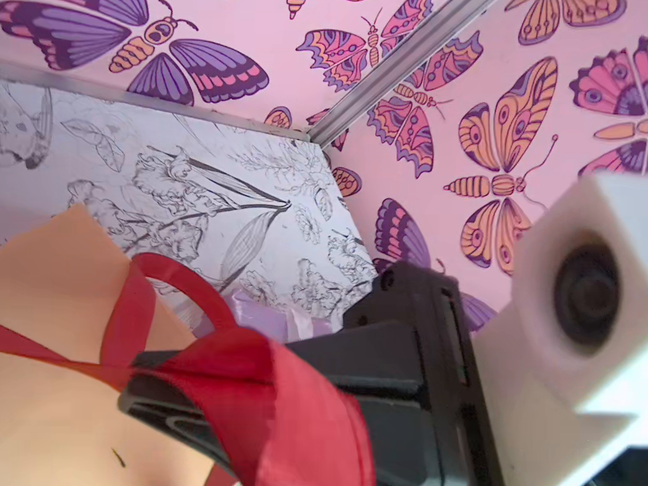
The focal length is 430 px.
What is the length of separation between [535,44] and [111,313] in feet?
2.139

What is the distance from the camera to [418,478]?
0.103m

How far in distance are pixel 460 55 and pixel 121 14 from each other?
0.492m

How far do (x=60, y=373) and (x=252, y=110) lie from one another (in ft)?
1.806

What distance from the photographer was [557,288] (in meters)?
0.090

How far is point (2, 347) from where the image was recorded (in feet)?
0.610

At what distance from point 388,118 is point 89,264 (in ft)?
2.049

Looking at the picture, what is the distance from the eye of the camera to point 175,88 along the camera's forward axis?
1.864 ft

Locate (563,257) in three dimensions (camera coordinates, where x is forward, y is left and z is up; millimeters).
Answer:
(88, -49, -3)

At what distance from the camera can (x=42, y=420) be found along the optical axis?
7.13 inches

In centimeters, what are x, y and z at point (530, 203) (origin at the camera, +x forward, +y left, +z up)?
(64.2, -30.3, 5.3)

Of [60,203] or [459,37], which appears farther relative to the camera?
[459,37]

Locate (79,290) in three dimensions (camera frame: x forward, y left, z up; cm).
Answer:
(22.3, 13.0, -2.4)

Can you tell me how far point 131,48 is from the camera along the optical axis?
486mm

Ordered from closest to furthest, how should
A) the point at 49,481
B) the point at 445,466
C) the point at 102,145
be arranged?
1. the point at 445,466
2. the point at 49,481
3. the point at 102,145

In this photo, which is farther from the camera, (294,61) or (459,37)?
(459,37)

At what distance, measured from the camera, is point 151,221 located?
0.442 metres

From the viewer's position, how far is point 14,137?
14.86 inches

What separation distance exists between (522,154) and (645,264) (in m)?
0.634

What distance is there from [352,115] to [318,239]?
0.256 meters

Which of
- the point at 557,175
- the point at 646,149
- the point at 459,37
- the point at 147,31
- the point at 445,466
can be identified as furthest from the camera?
the point at 459,37

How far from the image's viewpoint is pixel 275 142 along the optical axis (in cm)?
69.2
